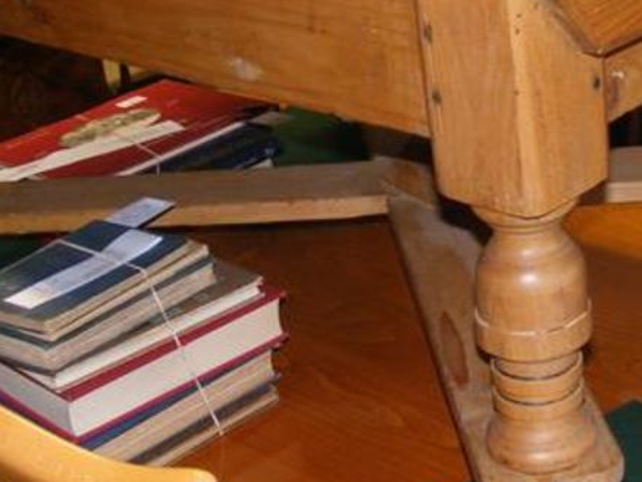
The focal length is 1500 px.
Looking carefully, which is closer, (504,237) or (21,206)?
(504,237)

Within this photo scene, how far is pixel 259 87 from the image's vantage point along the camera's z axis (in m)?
1.02

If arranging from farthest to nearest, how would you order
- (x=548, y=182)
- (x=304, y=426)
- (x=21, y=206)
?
(x=21, y=206), (x=304, y=426), (x=548, y=182)

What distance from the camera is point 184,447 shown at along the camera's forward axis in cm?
124

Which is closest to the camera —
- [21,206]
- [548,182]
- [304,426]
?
[548,182]

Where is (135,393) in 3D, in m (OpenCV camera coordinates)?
(-0.15, 0.12, 1.21)

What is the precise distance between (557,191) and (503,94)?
0.07 m

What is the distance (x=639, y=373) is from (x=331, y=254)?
0.41m

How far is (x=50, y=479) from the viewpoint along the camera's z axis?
812 mm

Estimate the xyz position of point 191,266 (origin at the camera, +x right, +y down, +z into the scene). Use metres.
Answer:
(-0.11, 0.02, 1.25)

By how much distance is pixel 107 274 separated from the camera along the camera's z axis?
1.23 meters

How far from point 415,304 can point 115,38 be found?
0.44 metres

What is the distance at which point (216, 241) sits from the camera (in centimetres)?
166

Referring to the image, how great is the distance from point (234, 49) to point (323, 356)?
0.42 m

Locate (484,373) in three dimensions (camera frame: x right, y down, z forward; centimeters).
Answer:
(12, 10, 115)

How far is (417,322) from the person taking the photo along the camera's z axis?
1.41 meters

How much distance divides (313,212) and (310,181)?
53 mm

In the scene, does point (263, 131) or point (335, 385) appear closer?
point (335, 385)

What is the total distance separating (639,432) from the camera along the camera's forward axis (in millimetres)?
1181

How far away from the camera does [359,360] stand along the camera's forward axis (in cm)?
135

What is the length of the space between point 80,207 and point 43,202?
5 centimetres

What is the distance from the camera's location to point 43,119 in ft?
9.82
